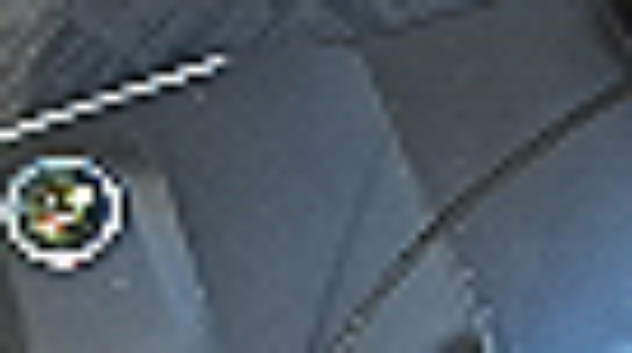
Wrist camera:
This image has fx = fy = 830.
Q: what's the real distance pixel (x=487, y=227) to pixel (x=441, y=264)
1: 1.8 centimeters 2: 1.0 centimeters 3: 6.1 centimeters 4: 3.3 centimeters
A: 3
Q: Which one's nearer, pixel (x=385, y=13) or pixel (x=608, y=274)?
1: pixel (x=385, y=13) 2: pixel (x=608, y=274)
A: 2
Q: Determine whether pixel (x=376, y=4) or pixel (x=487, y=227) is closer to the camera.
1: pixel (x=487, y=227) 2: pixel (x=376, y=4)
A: 1
